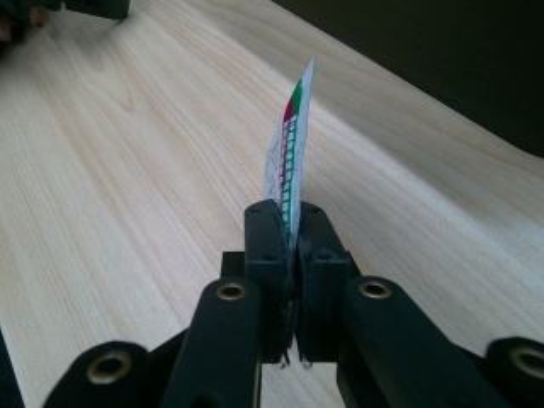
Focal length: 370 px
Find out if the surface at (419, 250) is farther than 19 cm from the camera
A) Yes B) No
B) No
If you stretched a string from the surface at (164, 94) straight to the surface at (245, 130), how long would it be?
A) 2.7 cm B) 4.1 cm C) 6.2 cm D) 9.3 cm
C) 6.2 cm
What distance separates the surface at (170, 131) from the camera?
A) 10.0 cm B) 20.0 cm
B) 20.0 cm
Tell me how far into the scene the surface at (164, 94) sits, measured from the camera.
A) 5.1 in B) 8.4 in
B) 8.4 in
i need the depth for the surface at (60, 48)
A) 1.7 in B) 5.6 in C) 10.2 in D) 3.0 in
C) 10.2 in
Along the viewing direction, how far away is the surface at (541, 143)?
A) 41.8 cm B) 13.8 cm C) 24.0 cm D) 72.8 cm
B) 13.8 cm
